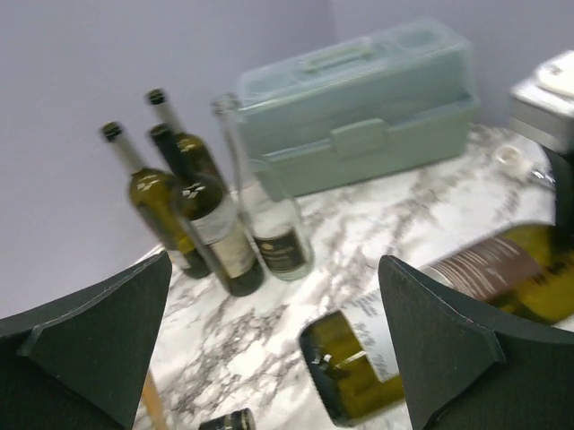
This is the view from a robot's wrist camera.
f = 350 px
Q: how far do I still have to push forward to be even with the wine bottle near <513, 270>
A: The wine bottle near <513, 270> is 3.7 centimeters ahead.
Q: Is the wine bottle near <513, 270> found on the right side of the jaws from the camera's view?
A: Yes
